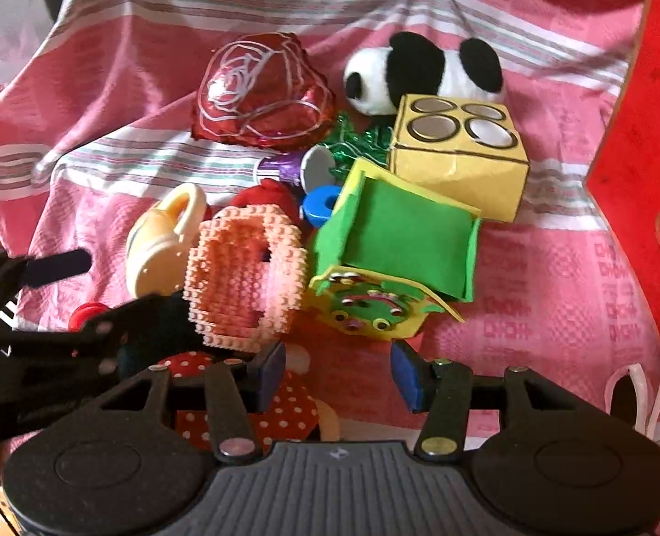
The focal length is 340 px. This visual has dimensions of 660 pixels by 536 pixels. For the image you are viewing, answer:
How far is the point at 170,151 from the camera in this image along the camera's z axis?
0.332 meters

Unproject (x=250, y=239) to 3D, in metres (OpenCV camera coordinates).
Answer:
(-0.057, -0.020, 0.241)

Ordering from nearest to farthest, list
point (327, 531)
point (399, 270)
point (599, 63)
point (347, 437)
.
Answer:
point (327, 531) → point (399, 270) → point (347, 437) → point (599, 63)

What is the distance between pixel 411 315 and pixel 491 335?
0.070 m

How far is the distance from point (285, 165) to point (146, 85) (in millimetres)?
187

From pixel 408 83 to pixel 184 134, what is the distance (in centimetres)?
24.2

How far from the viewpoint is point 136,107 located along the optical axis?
0.990 feet

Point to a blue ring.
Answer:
(323,206)

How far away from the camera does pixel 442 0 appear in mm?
322

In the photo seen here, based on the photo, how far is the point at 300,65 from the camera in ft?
0.924

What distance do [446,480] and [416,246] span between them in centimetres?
13.5

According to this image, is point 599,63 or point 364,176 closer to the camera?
point 364,176

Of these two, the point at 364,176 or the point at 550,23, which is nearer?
the point at 364,176

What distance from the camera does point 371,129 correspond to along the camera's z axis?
0.335 meters

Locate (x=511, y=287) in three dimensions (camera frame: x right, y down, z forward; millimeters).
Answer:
(143, 16, 243)

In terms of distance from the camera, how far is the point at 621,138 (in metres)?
0.180

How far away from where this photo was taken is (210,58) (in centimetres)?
30.9

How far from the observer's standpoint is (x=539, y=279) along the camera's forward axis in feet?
0.784
